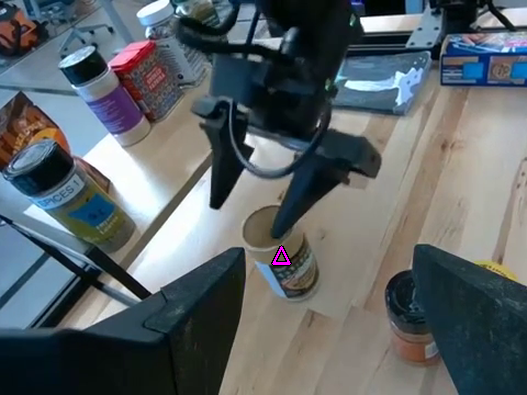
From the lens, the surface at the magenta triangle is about 13.1 inches away.
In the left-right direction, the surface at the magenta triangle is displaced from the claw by 0.8 inches left.
